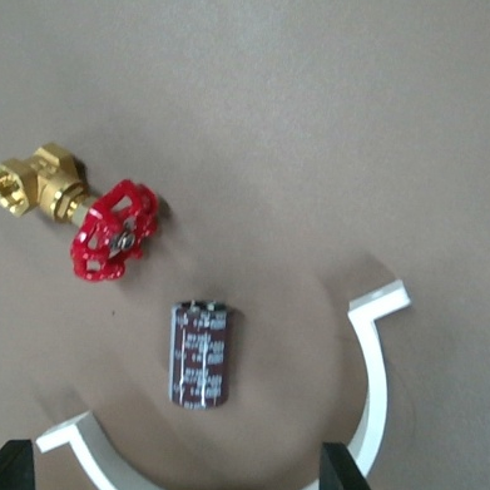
Query: If this image loads line by line from the bottom up, which of the red handwheel or the dark electrolytic capacitor appears on screen first?
(a) the dark electrolytic capacitor (b) the red handwheel
Result: (a) the dark electrolytic capacitor
Query: With only leftward moves allowed in the camera's view, which of the red handwheel or the dark electrolytic capacitor should be moved to close the gap between them?
(a) the dark electrolytic capacitor (b) the red handwheel
Result: (a) the dark electrolytic capacitor
Query: If you cut the photo vertically between the dark electrolytic capacitor and the red handwheel, would the red handwheel be on the left-hand piece?
(a) no (b) yes
Result: (b) yes
Query: If you scatter-plot the objects' pixel coordinates on matplotlib's default y-up axes without inverting them, which of the dark electrolytic capacitor or the red handwheel is plotted higher?
(a) the dark electrolytic capacitor (b) the red handwheel
Result: (a) the dark electrolytic capacitor
